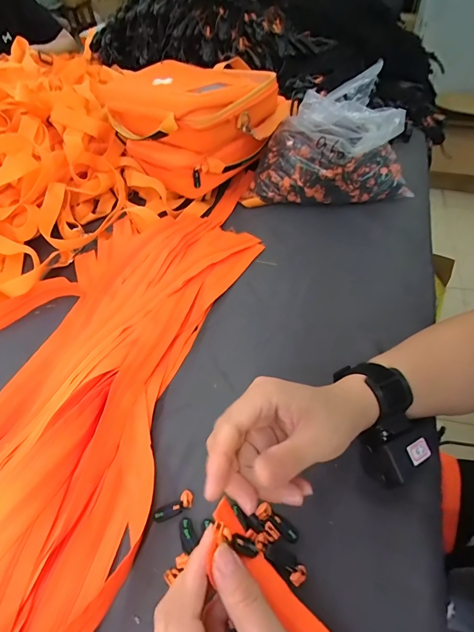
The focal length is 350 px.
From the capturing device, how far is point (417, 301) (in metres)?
0.437

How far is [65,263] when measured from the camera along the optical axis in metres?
0.544

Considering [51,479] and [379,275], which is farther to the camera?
[379,275]

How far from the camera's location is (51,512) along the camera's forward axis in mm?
295

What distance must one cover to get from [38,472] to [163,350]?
0.167 metres

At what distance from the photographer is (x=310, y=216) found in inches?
22.51

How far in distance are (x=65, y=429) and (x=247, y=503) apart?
0.627 ft

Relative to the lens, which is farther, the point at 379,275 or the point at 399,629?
the point at 379,275

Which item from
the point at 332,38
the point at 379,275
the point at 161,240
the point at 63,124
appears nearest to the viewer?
the point at 379,275

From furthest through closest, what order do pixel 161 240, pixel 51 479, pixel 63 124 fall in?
pixel 63 124, pixel 161 240, pixel 51 479

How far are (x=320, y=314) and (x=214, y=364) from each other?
0.148 m

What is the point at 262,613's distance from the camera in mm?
190

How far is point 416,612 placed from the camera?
0.267 m

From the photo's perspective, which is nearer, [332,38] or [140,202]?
[140,202]

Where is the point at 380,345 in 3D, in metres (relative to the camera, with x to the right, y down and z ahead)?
(0.169, 0.034, 0.416)

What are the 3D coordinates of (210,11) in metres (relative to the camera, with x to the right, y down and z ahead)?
(-0.046, -0.524, 0.610)

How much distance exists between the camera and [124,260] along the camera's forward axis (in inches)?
20.13

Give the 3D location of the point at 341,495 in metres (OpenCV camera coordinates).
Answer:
(0.092, 0.157, 0.310)

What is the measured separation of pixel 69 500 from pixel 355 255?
0.439 m

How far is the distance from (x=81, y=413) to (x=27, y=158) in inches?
16.37

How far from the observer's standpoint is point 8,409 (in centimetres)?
39.5

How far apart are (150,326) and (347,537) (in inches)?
11.30

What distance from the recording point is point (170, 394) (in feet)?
1.295
